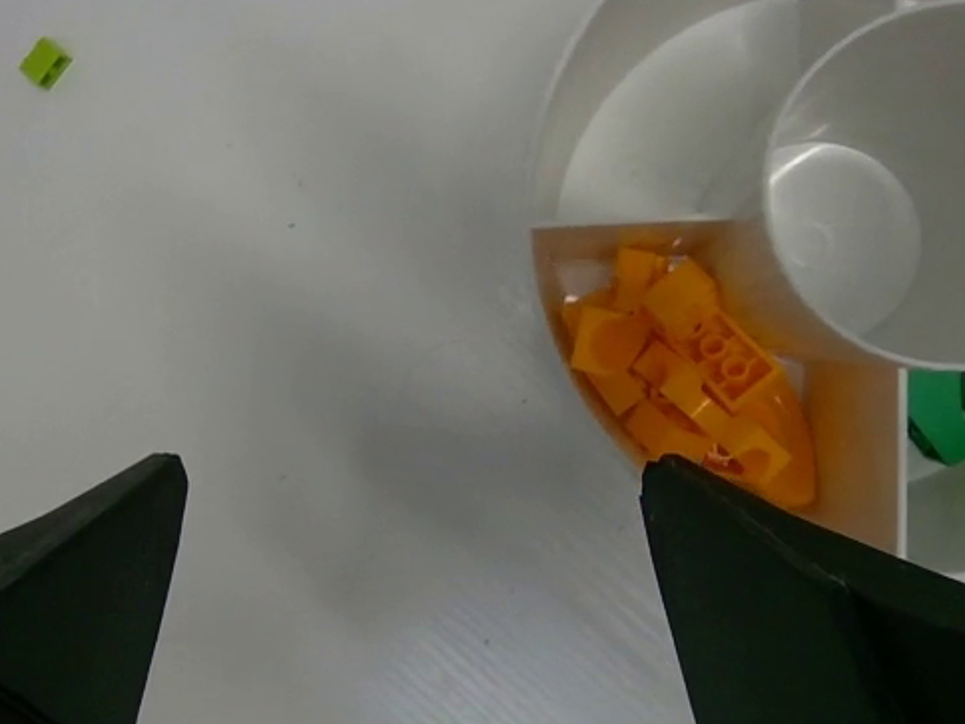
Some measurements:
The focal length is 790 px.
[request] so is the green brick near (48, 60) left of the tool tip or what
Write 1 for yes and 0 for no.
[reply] 1
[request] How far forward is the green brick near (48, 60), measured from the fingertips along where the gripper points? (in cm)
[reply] 19.3
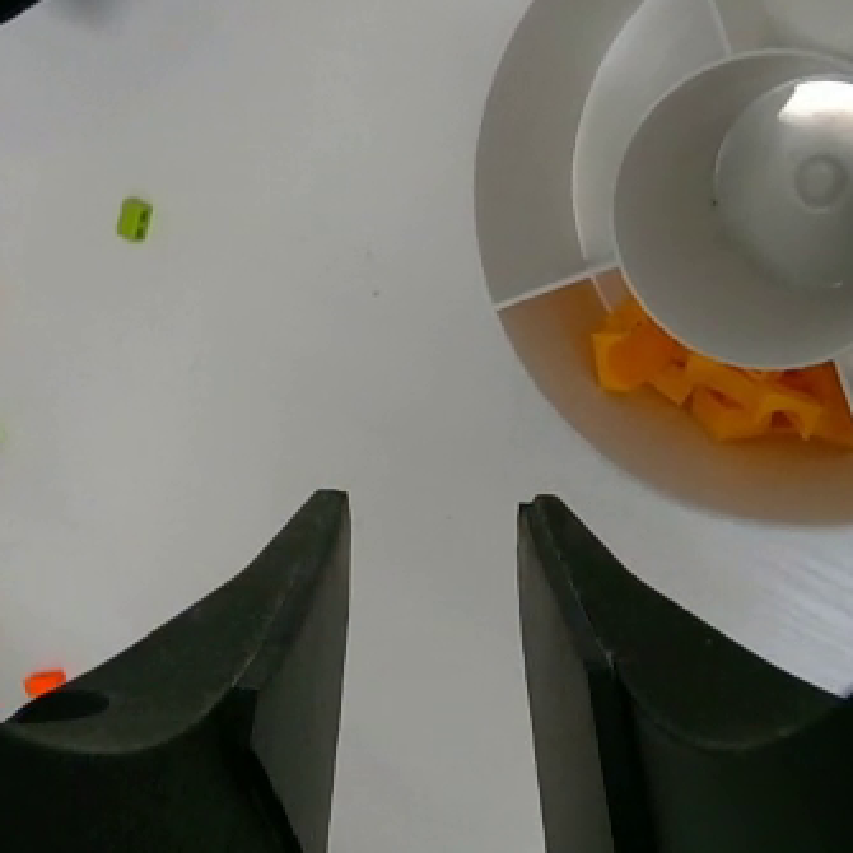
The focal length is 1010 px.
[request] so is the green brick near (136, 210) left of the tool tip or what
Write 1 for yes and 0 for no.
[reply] 1
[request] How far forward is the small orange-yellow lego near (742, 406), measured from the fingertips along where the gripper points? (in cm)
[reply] 8.6
